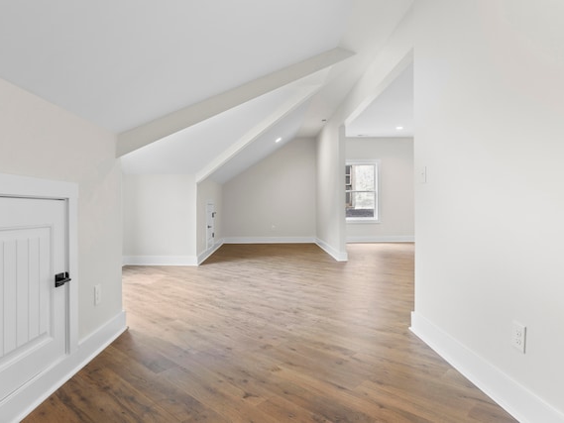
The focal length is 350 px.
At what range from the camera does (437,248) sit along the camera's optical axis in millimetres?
2242

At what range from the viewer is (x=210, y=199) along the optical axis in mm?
6513

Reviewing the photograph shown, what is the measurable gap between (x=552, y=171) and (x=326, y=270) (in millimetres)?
3733

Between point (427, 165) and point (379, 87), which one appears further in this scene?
point (379, 87)

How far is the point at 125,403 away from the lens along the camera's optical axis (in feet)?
5.21

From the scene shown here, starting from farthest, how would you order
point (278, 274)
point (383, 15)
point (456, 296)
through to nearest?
point (278, 274) > point (383, 15) > point (456, 296)

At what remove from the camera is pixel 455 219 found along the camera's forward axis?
2025mm

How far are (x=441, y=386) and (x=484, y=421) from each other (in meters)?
0.29

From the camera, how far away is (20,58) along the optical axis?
4.26 feet

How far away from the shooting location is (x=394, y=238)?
8.72m

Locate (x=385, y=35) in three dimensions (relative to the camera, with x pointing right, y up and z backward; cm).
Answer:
(87, 150, -301)

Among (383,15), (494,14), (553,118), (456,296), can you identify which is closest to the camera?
(553,118)

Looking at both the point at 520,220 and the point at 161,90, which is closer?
the point at 520,220

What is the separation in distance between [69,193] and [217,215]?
19.6 ft

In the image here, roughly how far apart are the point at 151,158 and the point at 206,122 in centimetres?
115

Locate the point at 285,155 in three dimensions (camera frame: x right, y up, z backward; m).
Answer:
(0.09, 1.40, -8.72)

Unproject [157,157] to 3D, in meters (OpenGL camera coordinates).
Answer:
(-1.57, 0.69, -4.38)

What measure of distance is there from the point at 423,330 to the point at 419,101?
1561 millimetres

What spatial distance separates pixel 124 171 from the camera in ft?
16.2

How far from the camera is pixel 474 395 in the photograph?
1.69m

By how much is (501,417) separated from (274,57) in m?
2.46

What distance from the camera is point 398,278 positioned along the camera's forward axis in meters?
4.41

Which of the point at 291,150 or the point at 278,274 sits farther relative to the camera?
the point at 291,150
